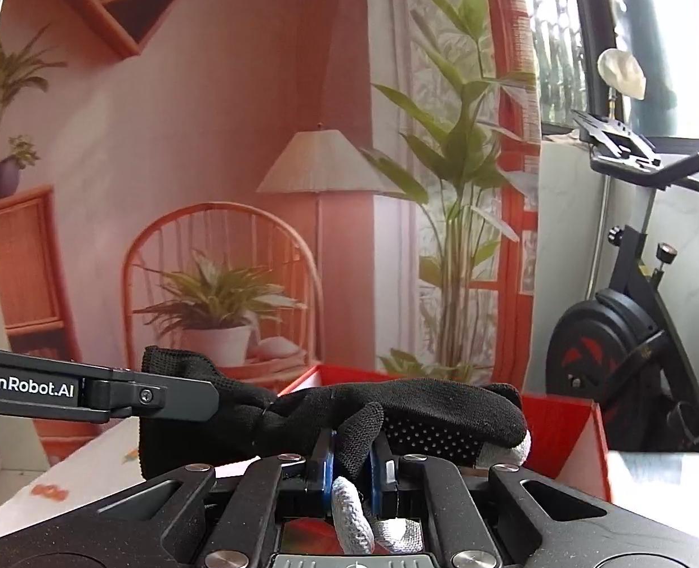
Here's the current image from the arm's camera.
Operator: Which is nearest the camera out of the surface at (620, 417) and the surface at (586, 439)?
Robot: the surface at (586, 439)
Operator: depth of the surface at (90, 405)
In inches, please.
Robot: 4.3 in
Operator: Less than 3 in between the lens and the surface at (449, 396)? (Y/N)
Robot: N
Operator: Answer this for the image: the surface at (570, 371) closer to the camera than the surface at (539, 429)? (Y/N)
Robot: N
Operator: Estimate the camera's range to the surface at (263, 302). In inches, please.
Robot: 33.1 in
